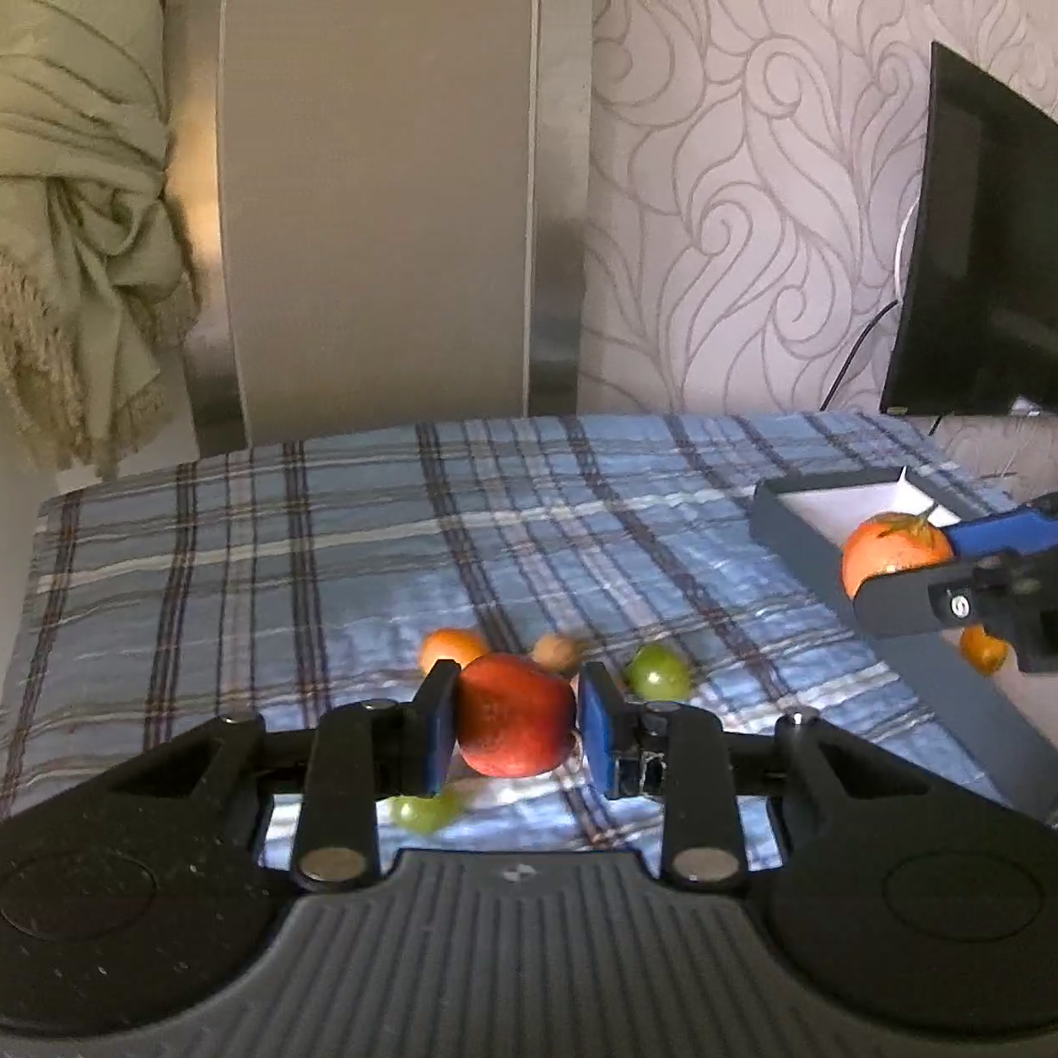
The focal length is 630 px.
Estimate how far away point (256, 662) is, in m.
0.321
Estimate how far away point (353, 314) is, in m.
0.558
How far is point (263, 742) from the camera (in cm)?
8.9
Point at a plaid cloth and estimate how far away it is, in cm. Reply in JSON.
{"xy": [280, 580], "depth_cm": 38.5}
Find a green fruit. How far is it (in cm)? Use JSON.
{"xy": [655, 672], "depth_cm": 30.3}
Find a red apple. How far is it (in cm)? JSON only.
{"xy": [515, 714], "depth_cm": 13.4}
